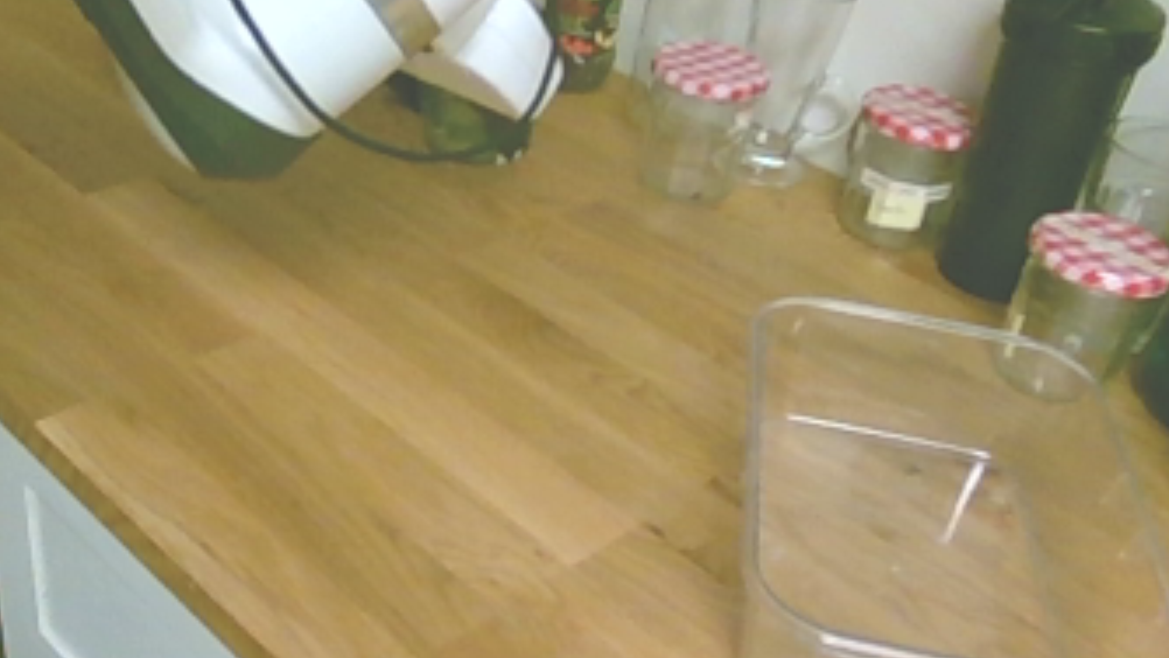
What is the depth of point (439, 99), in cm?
90.7
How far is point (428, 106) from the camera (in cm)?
90.1
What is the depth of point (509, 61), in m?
0.716
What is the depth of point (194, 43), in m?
0.595
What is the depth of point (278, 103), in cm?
61.7
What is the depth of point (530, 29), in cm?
71.7
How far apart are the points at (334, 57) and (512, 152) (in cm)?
28.8
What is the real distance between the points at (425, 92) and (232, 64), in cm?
31.0
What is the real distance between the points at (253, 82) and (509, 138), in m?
0.277
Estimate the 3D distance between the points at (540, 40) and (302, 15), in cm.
18.4
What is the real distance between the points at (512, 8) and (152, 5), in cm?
20.2
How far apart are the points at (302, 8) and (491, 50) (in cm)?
15.5
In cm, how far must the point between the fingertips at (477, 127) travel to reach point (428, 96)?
3.8
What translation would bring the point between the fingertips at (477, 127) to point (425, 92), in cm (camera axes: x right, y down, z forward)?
-3.4, -2.1, -0.6
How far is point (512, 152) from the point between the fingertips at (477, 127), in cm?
4.3
